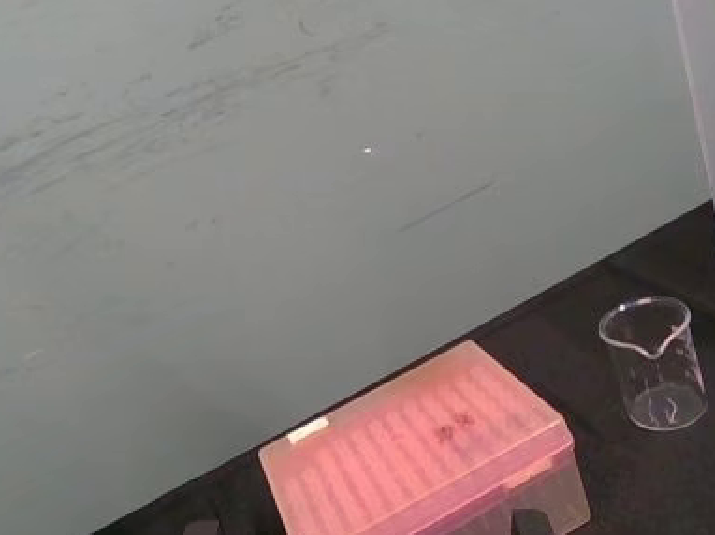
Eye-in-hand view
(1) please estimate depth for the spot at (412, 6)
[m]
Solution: about 0.652 m
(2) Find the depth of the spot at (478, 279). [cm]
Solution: about 75.8 cm
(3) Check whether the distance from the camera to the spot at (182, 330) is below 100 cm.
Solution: yep
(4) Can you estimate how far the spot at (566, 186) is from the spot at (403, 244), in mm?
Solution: about 183 mm
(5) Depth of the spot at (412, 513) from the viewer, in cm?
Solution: about 28.9 cm
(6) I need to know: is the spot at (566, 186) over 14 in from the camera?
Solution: yep
